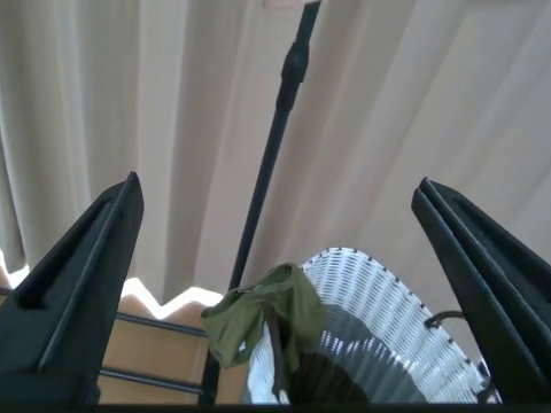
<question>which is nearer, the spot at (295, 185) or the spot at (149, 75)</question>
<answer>The spot at (149, 75) is closer to the camera.</answer>
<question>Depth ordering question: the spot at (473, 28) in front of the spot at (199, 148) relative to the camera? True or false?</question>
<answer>true</answer>
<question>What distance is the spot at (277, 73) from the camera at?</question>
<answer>Estimated at 68.1 centimeters.</answer>
